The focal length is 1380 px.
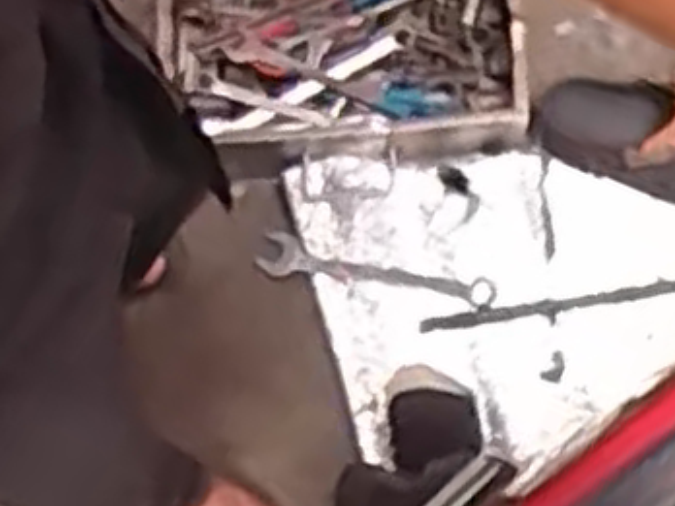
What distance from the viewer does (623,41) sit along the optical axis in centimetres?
162.0

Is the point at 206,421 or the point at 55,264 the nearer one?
the point at 55,264

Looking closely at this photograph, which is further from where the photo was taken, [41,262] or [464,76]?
[464,76]

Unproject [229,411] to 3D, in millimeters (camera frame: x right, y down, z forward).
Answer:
(-118, 175, 1520)

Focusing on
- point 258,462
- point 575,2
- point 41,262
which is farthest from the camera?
point 575,2

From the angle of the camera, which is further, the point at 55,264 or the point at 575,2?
the point at 575,2

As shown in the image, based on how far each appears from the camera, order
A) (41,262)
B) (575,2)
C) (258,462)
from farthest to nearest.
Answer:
(575,2) → (258,462) → (41,262)

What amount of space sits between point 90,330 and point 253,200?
28.59 inches

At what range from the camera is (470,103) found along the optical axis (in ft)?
5.176

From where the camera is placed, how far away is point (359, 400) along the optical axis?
1.516 m

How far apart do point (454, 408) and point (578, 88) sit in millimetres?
389

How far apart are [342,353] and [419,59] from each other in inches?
13.96

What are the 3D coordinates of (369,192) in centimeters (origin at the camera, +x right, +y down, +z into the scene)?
(3.6, -6.8, 155.9)

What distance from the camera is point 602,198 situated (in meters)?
1.564

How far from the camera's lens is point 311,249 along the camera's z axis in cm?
156.2

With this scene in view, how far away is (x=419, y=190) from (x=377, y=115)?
0.098m

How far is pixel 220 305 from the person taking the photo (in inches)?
61.27

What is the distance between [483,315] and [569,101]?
265 millimetres

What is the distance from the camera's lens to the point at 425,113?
1.566 metres

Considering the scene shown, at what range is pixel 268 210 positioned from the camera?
1.575m

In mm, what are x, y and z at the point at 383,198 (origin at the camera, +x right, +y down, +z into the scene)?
(52, -61, 1558)

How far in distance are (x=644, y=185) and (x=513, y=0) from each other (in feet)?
0.861

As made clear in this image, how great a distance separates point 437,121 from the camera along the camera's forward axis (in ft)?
5.085
